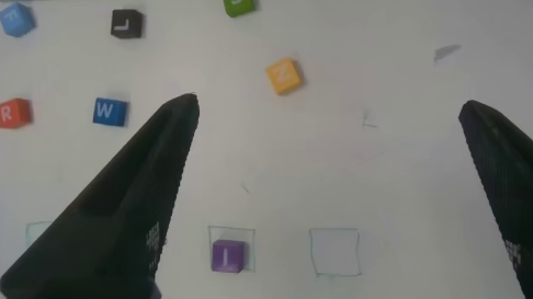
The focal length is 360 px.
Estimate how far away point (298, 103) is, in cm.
38.2
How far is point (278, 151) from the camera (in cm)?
38.2
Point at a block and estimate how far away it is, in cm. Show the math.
Position in the image: (14, 15)
Edge pixels: (11, 5), (22, 35)
Apparent size = sqrt((22 - 11)^2 + (35 - 5)^2) = 32 px
True size ≈ 3.7 cm
Depth = focal length * true size / apparent size = 360 * 3.7 / 32 = 41.6 cm
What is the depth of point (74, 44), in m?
0.430
